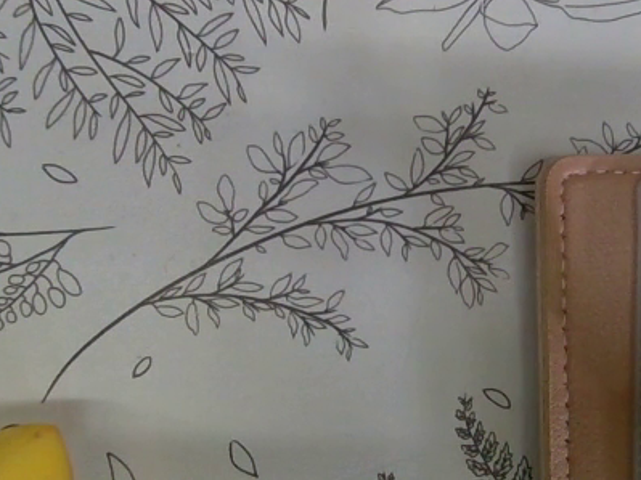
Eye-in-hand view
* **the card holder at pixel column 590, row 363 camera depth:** 3.8 in
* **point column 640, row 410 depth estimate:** 3.8 in
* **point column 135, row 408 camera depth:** 4.1 in
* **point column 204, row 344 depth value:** 4.1 in
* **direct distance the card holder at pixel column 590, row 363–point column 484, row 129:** 1.6 in
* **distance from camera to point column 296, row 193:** 4.0 in
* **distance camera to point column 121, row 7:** 4.0 in
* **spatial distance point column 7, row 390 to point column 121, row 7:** 2.6 in
